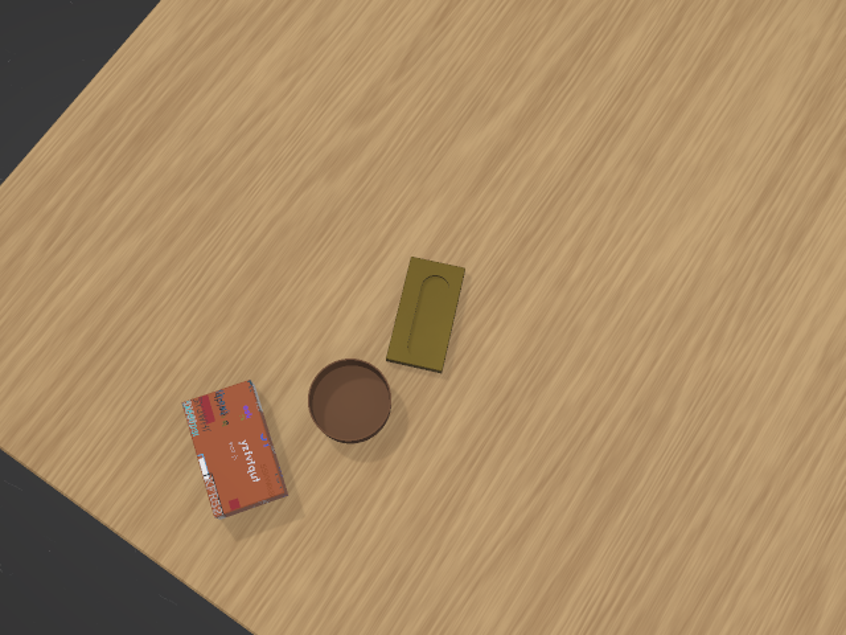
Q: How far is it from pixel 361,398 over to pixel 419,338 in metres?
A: 0.069
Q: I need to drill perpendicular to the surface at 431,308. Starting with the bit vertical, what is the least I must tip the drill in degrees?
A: 0
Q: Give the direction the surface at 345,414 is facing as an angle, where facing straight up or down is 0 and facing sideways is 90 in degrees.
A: 0
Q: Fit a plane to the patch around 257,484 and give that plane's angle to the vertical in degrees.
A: 90
